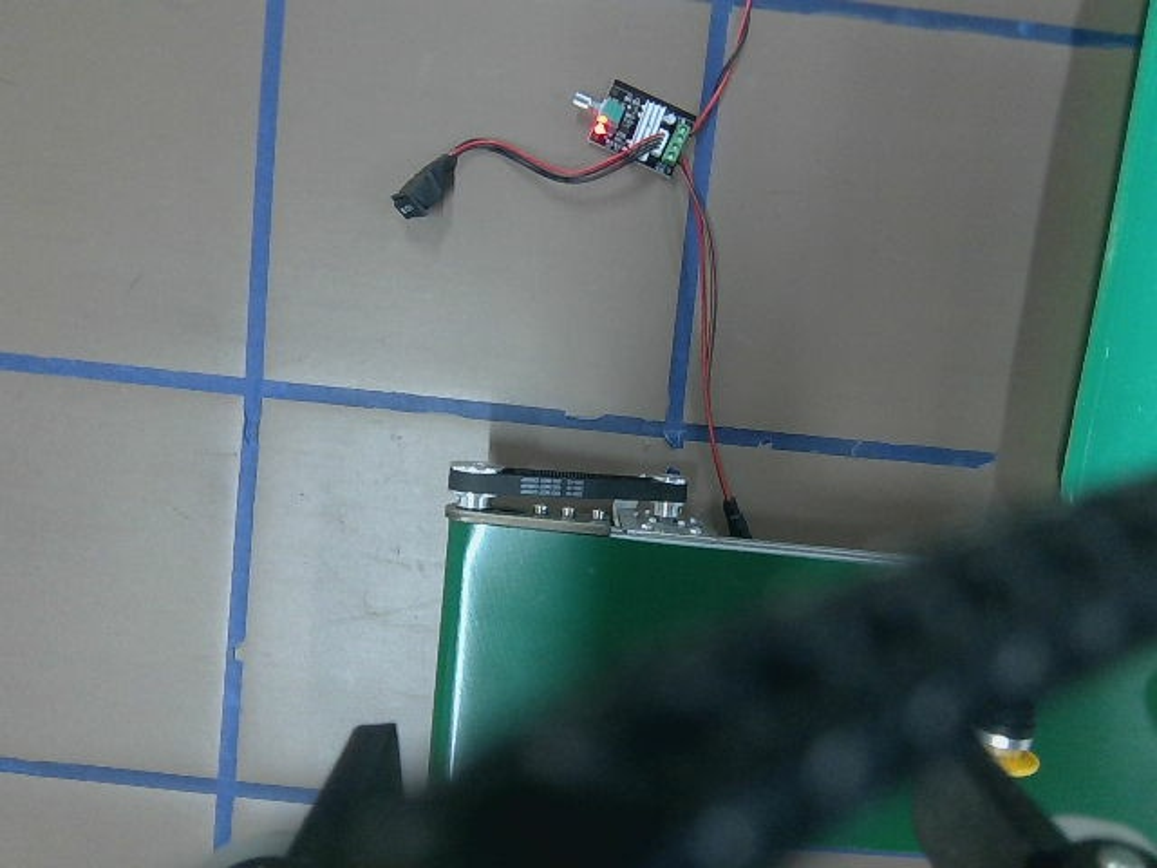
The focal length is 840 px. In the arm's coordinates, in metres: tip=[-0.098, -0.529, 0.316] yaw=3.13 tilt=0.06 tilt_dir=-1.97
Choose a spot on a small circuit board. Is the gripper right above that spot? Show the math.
Small circuit board: at (628, 116)
Where the gripper would land: (601, 527)
Gap right in the picture ≈ 0.021 m
Gap up in the picture ≈ 0.214 m
Picture right, in the arm's axes = (cos(yaw), sin(yaw)) = (cos(3.13), sin(3.13)) = (-1.000, 0.012)
Picture up, in the arm's axes = (-sin(yaw), cos(yaw)) = (-0.012, -1.000)
Move = gap right × picture right + gap up × picture up = 0.021 × (-1.000, 0.012) + 0.214 × (-0.012, -1.000) = (-0.024, -0.214) m
New position = tip + move = (-0.098, -0.529) + (-0.024, -0.214) = (-0.122, -0.743) m
Length of the move = √((-0.024)² + (-0.214)²) = 0.215 m
Lined up (within 0.02 m)? 0.215 ≥ 0.02, so no
